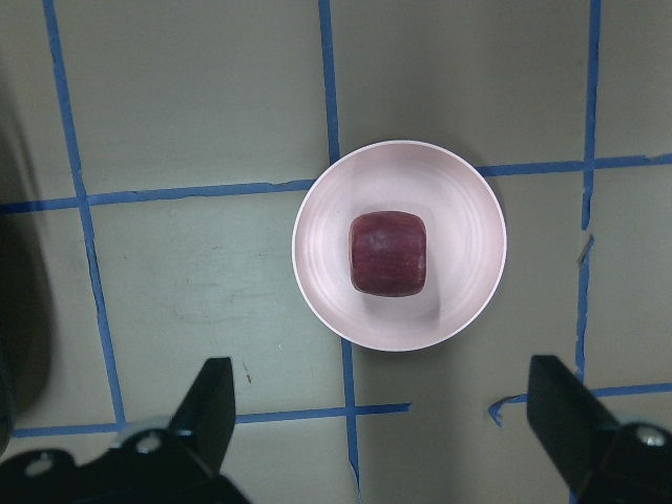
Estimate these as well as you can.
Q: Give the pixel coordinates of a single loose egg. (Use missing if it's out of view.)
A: missing
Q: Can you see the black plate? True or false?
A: False.
Q: Would you say the point at x=295, y=360 sits under 35 cm away from the camera? True or false?
A: False.
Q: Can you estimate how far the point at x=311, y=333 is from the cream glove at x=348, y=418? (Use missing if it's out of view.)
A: missing
Q: Find the wide pale-pink plate. Give the pixel, then the depth in centimetres. (Use missing if it's out of view.)
A: x=467, y=253, 46.9 cm
